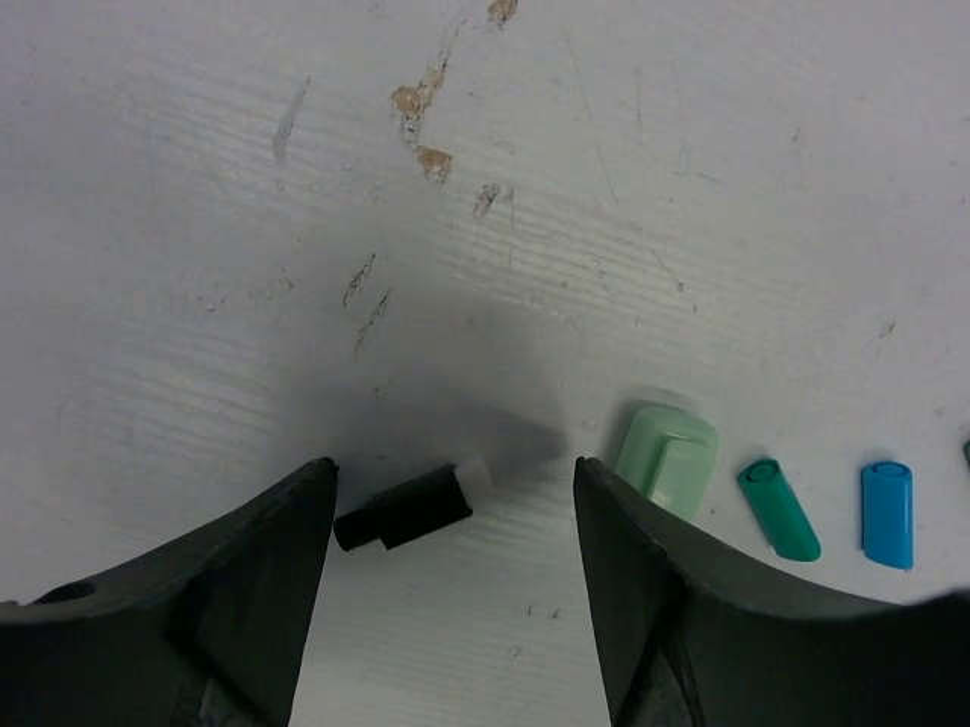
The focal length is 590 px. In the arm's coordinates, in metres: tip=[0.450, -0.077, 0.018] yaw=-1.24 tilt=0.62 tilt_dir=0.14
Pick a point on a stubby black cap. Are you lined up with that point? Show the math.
Stubby black cap: pixel (402, 509)
Where the gripper would land, going straight down: (459, 455)
Error right in the image ≈ -0.015 m
Error up in the image ≈ -0.010 m
Image right, in the arm's axes = (cos(yaw), sin(yaw)) = (cos(-1.24), sin(-1.24)) = (0.325, -0.946)
Image up, in the arm's axes = (-sin(yaw), cos(yaw)) = (0.946, 0.325)
Move = error right × image right + error up × image up = -0.015 × (0.325, -0.946) + (-0.010) × (0.946, 0.325) = (-0.014, 0.011) m
Target = tip + move = (0.450, -0.077) + (-0.014, 0.011) = (0.436, -0.066) m
Length of the move = √((-0.014)² + 0.011²) = 0.018 m
Lined up (within 0.02 m)? 0.018 < 0.02, so yes
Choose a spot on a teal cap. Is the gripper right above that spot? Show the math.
Teal cap: pixel (778, 508)
Where the gripper would land, going straight down: (459, 455)
Error right in the image ≈ 0.089 m
Error up in the image ≈ -0.018 m
Image right, in the arm's axes = (cos(yaw), sin(yaw)) = (cos(-1.24), sin(-1.24)) = (0.325, -0.946)
Image up, in the arm's axes = (-sin(yaw), cos(yaw)) = (0.946, 0.325)
Move = error right × image right + error up × image up = 0.089 × (0.325, -0.946) + (-0.018) × (0.946, 0.325) = (0.012, -0.090) m
Target = tip + move = (0.450, -0.077) + (0.012, -0.090) = (0.462, -0.167) m
Length of the move = √(0.012² + (-0.090)²) = 0.091 m
Lined up (within 0.02 m)? 0.091 ≥ 0.02, so no
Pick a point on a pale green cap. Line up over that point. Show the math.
Pale green cap: pixel (667, 458)
Where the gripper would land, going straight down: (459, 455)
Error right in the image ≈ 0.052 m
Error up in the image ≈ 0.002 m
Image right, in the arm's axes = (cos(yaw), sin(yaw)) = (cos(-1.24), sin(-1.24)) = (0.325, -0.946)
Image up, in the arm's axes = (-sin(yaw), cos(yaw)) = (0.946, 0.325)
Move = error right × image right + error up × image up = 0.052 × (0.325, -0.946) + 0.002 × (0.946, 0.325) = (0.019, -0.049) m
Target = tip + move = (0.450, -0.077) + (0.019, -0.049) = (0.469, -0.126) m
Length of the move = √(0.019² + (-0.049)²) = 0.053 m
Lined up to begin with (within 0.02 m)? 0.053 ≥ 0.02, so no
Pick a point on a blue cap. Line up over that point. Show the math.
Blue cap: pixel (887, 514)
Where the gripper would land, going straight down: (459, 455)
Error right in the image ≈ 0.126 m
Error up in the image ≈ -0.023 m
Image right, in the arm's axes = (cos(yaw), sin(yaw)) = (cos(-1.24), sin(-1.24)) = (0.325, -0.946)
Image up, in the arm's axes = (-sin(yaw), cos(yaw)) = (0.946, 0.325)
Move = error right × image right + error up × image up = 0.126 × (0.325, -0.946) + (-0.023) × (0.946, 0.325) = (0.019, -0.127) m
Target = tip + move = (0.450, -0.077) + (0.019, -0.127) = (0.469, -0.204) m
Length of the move = √(0.019² + (-0.127)²) = 0.128 m
Lined up to begin with (within 0.02 m)? 0.128 ≥ 0.02, so no
